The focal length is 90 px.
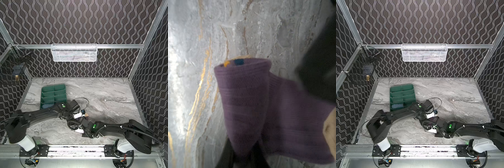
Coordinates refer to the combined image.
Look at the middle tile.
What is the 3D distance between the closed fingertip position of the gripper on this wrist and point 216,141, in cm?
2.7

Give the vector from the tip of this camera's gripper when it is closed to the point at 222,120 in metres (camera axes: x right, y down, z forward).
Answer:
(-0.019, -0.012, 0.004)

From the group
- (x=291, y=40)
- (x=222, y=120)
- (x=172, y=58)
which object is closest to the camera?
(x=172, y=58)

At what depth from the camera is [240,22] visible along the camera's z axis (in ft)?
0.325

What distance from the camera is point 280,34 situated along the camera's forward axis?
11.8 centimetres

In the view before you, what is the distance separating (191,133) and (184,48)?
0.254 ft

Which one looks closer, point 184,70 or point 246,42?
point 184,70

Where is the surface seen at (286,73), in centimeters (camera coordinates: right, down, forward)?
(4.3, -1.2, 12.5)

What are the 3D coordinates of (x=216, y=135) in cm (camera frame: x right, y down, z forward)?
(-3.8, 5.1, 9.6)

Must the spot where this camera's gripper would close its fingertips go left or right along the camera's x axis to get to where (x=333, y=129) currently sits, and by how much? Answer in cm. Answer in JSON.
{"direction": "right", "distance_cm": 11.9}

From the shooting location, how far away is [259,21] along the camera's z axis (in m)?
0.107

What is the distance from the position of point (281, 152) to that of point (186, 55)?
0.149 meters

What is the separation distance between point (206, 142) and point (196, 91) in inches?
2.00

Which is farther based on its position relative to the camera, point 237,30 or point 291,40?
point 291,40

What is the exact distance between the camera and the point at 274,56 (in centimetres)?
11.7

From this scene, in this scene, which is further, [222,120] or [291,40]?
[291,40]

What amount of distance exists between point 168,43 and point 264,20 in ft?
0.331

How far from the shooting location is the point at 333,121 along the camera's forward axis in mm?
139

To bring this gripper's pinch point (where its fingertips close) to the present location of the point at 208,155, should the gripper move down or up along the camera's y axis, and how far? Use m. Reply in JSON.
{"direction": "down", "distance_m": 0.021}

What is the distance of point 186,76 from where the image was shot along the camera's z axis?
3.26 inches

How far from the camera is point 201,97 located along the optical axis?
0.089 m

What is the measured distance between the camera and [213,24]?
0.291 feet

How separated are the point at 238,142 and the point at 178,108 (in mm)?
63

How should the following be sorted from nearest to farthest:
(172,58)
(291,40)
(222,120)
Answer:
(172,58), (222,120), (291,40)

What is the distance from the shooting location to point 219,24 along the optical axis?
0.299ft

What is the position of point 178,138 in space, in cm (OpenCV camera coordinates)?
(-7.0, 4.9, 8.4)

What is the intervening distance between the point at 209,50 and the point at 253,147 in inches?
3.47
